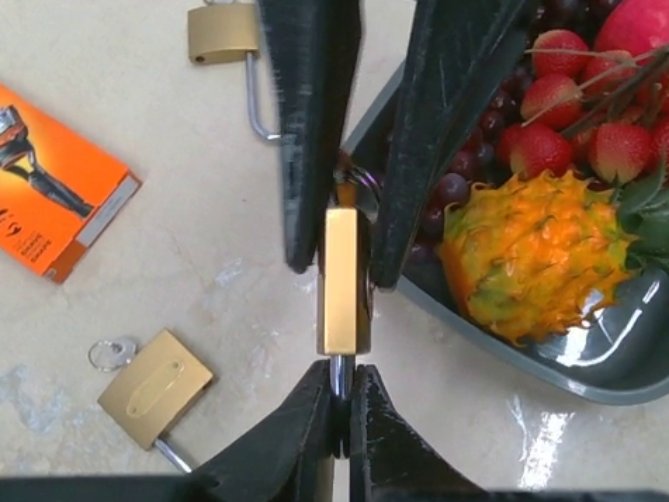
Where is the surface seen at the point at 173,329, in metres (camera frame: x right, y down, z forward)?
(-0.115, 0.057, 0.399)

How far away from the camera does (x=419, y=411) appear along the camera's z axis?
36.2cm

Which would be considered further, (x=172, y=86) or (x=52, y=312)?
(x=172, y=86)

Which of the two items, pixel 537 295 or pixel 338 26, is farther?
pixel 537 295

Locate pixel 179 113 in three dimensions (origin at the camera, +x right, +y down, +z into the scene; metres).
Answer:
(-0.124, -0.110, 0.457)

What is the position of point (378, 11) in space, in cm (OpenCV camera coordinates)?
(3.8, -20.1, 47.0)

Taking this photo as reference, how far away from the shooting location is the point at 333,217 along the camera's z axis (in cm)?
11.9

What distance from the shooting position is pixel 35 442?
383 mm

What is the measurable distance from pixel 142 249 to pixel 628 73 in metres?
0.357

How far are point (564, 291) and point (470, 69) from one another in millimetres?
223

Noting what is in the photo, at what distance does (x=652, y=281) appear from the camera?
356mm

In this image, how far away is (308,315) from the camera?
1.287 ft

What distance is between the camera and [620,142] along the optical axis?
0.324 metres

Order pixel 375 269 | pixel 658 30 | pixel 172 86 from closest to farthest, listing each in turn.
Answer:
pixel 375 269 < pixel 658 30 < pixel 172 86

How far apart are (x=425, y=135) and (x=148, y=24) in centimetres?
45.3

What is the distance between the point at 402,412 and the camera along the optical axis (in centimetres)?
36.3

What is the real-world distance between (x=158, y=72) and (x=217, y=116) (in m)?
0.068

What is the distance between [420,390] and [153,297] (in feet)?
0.670

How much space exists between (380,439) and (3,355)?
0.403 m

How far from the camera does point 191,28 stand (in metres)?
0.466

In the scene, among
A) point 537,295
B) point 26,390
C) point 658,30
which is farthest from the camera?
point 26,390

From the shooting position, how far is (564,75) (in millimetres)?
352

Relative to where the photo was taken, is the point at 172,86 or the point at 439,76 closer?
the point at 439,76
